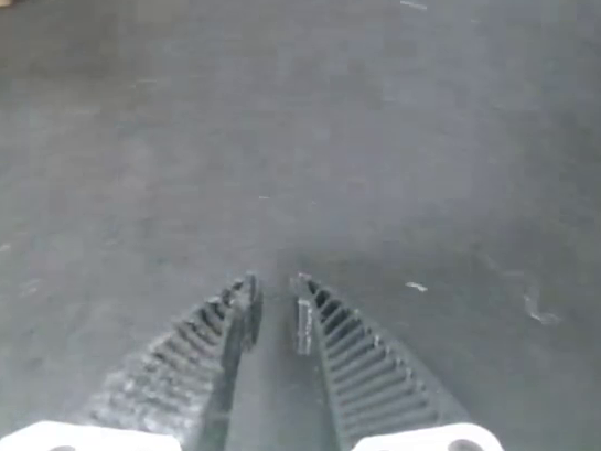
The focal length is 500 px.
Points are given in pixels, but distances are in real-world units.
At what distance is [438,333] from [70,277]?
103mm

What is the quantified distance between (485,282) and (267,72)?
8.5 cm

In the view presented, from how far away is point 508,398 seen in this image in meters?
0.137

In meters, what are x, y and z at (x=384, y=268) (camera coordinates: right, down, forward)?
(0.023, 0.012, 0.140)

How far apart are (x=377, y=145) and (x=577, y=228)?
0.059 metres

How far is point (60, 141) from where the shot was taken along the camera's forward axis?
0.143 meters

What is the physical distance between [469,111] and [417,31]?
2.7cm

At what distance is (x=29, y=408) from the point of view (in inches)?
5.49

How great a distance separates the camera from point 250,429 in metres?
0.138

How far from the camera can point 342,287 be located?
0.140m

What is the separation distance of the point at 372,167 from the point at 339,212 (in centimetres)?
1.6

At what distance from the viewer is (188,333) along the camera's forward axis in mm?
103

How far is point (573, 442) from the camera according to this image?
136 mm

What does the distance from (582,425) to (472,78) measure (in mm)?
99

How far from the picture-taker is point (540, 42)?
14.0 cm

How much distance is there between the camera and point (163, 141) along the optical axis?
14.3 centimetres

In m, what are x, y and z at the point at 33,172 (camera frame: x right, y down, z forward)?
(-0.076, -0.015, 0.143)

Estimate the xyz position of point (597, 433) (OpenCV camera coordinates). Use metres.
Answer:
(0.080, 0.056, 0.136)
